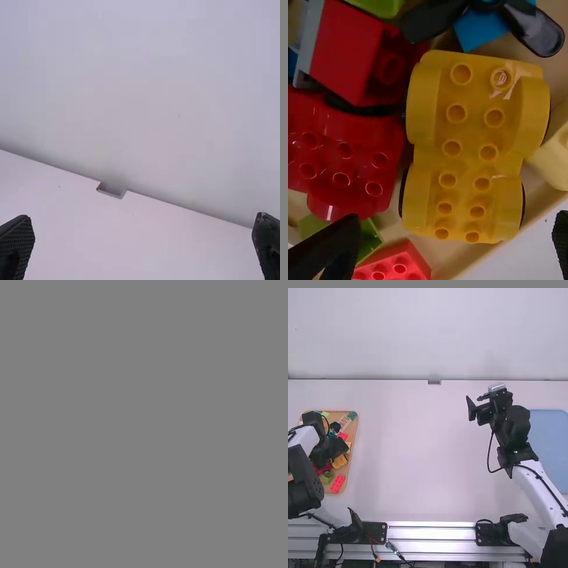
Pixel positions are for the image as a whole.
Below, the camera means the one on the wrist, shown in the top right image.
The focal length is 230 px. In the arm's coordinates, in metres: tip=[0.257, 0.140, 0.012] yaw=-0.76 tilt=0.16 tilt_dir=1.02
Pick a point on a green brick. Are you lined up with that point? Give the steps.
Green brick: pixel (368, 240)
Where the gripper would land: (459, 201)
Gap right in the image ≈ -0.055 m
Gap up in the image ≈ -0.036 m
Image right, in the arm's axes = (cos(yaw), sin(yaw)) = (cos(-0.76), sin(-0.76)) = (0.725, -0.689)
Image up, in the arm's axes = (-sin(yaw), cos(yaw)) = (0.689, 0.725)
Move = gap right * image right + gap up * image up = -0.055 * (0.725, -0.689) + (-0.036) * (0.689, 0.725) = (-0.065, 0.012) m
Goal = tip + move = (0.257, 0.140) + (-0.065, 0.012) = (0.192, 0.152) m
Distance to move = sqrt((-0.065)^2 + 0.012^2) = 0.066 m
Lined up (within 0.02 m)? 0.066 >= 0.02, so no
